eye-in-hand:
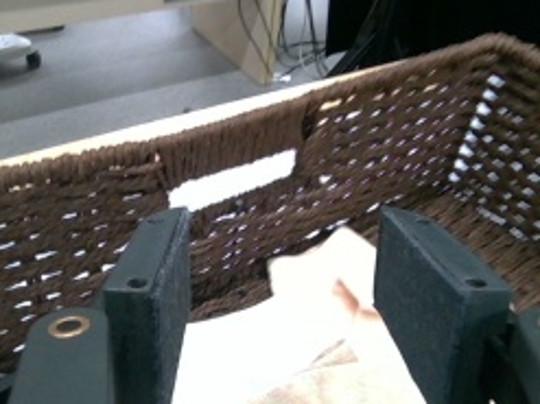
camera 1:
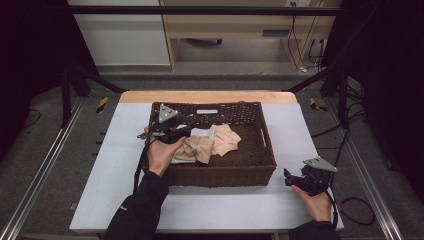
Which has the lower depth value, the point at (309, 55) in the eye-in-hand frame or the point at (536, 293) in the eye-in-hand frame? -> the point at (536, 293) in the eye-in-hand frame
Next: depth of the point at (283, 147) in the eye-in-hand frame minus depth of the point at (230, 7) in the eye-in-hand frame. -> -154.3 cm
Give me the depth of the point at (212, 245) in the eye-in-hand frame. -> 25.8 cm
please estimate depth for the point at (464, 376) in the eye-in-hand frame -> 7.6 cm
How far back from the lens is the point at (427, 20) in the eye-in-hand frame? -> 155.3 cm
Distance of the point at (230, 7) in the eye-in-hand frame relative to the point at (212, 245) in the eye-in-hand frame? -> 171.6 cm
